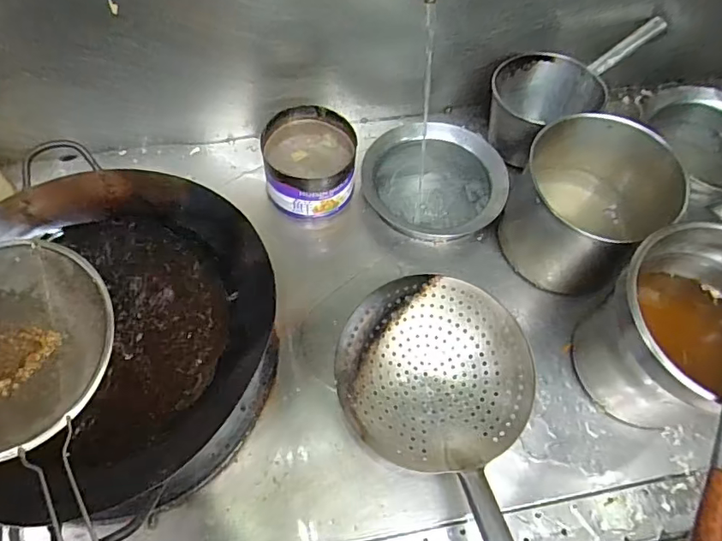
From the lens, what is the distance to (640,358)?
1.988ft

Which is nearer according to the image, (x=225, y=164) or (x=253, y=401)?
(x=253, y=401)

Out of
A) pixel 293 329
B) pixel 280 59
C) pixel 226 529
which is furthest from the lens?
pixel 280 59

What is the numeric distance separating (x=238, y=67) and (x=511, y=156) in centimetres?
50.0

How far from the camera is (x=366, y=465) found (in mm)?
688

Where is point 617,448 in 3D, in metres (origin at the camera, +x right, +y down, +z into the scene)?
(0.357, 0.250, 0.739)

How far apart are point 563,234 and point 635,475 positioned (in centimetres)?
34.4

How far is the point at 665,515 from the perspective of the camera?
713 millimetres

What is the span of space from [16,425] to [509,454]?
0.600 metres

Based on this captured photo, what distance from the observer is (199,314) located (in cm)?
65.8

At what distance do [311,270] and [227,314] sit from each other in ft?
0.640

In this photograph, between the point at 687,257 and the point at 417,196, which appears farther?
the point at 417,196

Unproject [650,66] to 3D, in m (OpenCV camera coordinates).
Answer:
(0.537, -0.380, 0.987)

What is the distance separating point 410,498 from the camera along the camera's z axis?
2.210 ft

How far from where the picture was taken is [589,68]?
916mm

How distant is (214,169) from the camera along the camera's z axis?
36.28 inches

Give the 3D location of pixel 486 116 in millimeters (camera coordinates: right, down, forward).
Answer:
(225, -278, 944)

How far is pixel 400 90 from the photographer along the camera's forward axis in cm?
93.5

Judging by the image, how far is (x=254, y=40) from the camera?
33.75 inches

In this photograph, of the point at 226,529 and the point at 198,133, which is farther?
the point at 198,133

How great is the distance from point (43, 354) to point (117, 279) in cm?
15.2

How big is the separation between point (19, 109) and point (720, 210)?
1.054m

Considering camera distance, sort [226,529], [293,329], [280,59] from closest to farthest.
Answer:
[226,529]
[293,329]
[280,59]
